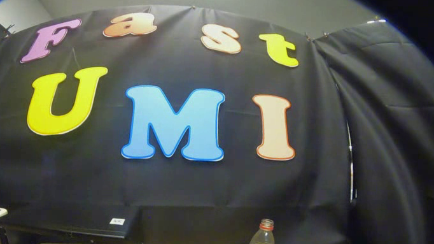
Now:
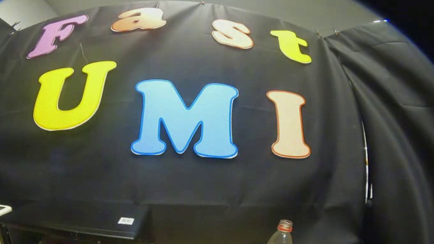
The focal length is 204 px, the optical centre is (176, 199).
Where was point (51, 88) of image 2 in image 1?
[44, 93]
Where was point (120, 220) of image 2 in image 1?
[112, 221]
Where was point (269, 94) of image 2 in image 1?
[255, 98]
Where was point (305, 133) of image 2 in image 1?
[289, 136]
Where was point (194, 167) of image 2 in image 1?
[182, 170]
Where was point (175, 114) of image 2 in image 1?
[164, 119]
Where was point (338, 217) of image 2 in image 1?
[324, 216]
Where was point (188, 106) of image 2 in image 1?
[176, 111]
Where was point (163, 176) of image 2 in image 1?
[152, 179]
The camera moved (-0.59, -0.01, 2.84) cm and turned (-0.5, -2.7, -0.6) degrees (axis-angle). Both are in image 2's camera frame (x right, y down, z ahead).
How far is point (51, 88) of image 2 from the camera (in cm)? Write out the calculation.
Match in image 1: (44, 93)
Lens distortion: too large to triangulate
Estimated depth ≈ 55.3 cm
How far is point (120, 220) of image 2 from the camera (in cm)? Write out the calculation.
Match in image 1: (112, 221)
Lens distortion: small
Corrected for the turn = (112, 221) rotated by (0.5, 2.7, 0.6) degrees = (122, 218)
Disparity in x = 122 − 120 = 2 px, too small to triangulate
Estimated depth ≈ 41.4 cm
